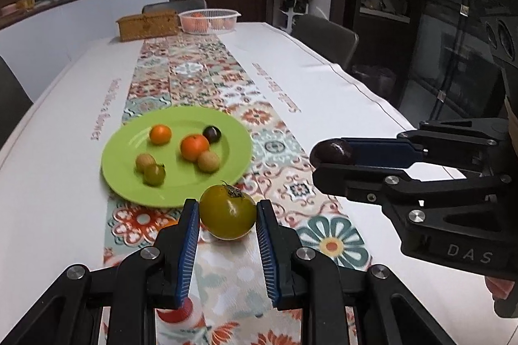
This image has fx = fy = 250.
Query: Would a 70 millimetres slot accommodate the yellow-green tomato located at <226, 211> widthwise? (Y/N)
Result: Y
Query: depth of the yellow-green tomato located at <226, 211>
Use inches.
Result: approximately 4 inches
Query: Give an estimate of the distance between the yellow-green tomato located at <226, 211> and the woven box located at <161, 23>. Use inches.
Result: approximately 40 inches
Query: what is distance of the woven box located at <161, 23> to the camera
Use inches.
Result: approximately 36 inches
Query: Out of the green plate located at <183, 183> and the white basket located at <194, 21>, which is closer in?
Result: the green plate
